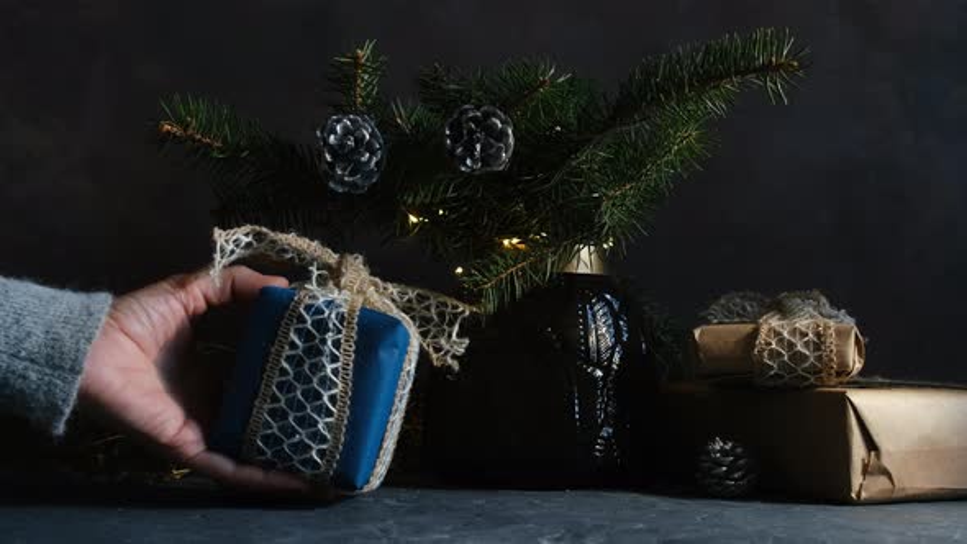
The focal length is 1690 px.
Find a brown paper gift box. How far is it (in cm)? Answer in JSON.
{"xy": [743, 341], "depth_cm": 120.0}
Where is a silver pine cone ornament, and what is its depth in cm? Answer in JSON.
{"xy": [351, 153], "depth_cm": 116.5}
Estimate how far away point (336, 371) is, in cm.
107.9
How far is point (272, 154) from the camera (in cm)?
122.3
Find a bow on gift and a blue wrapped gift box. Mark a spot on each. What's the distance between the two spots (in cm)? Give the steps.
Bow on gift: pixel (359, 282), depth ≈ 114.4 cm
Blue wrapped gift box: pixel (312, 389), depth ≈ 107.5 cm
Gap in the image plane ≈ 7.2 cm
Depth gap = 114.4 − 107.5 = 6.9 cm
Distance = √(gap in the image plane² + depth gap²) = √(7.2² + 6.9²) = 10.0 cm
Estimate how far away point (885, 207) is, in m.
1.50
